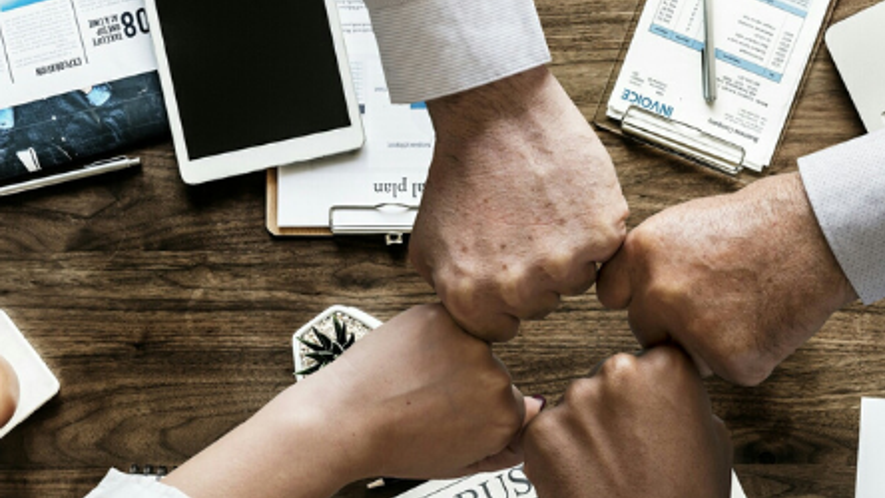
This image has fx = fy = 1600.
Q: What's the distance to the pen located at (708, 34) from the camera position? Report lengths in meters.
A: 1.238 meters
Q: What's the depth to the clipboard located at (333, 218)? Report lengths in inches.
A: 49.0 inches
